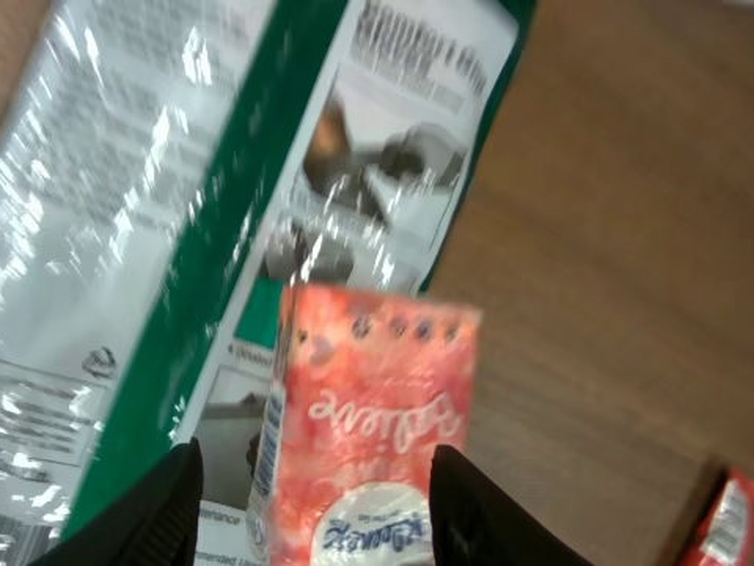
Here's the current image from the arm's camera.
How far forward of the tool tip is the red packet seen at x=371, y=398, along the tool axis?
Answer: 3.2 cm.
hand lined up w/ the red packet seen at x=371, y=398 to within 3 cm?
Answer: Yes.
